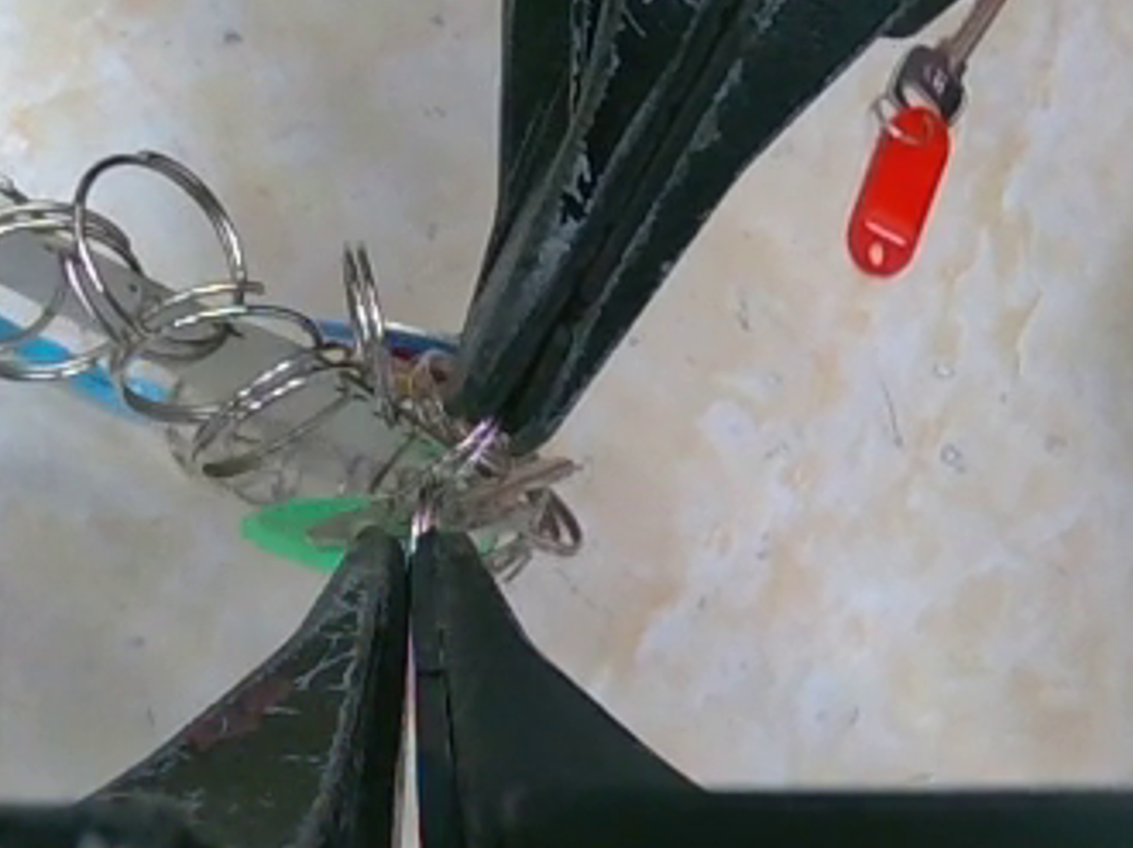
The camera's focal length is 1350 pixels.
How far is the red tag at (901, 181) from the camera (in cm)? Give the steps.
Actual size ≈ 5.0 cm
Edge pixels: (869, 273), (927, 108)
Apparent size = sqrt((927 - 869)^2 + (273 - 108)^2) = 175 px
Distance = focal length * actual size / apparent size = 1350 * 5.0 / 175 = 38.6 cm
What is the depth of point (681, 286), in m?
0.35
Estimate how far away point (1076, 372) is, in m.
0.40
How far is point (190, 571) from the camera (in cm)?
30.7
